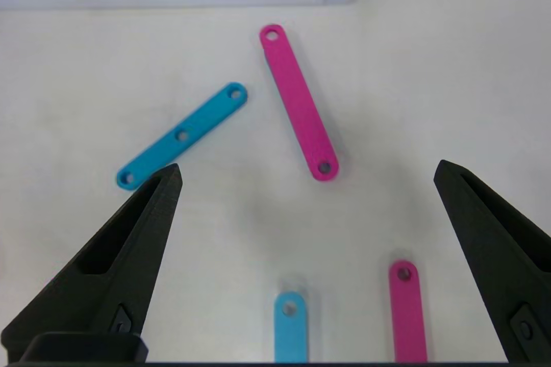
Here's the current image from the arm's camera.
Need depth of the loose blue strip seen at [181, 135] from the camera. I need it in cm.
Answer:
Depth: 25.0cm.
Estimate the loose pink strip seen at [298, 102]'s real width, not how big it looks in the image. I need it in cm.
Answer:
The loose pink strip seen at [298, 102]: about 2.1cm.
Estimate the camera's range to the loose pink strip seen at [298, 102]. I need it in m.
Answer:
That's 0.237m.
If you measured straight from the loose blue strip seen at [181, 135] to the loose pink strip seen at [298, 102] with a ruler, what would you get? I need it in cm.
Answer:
It's about 9.1cm.
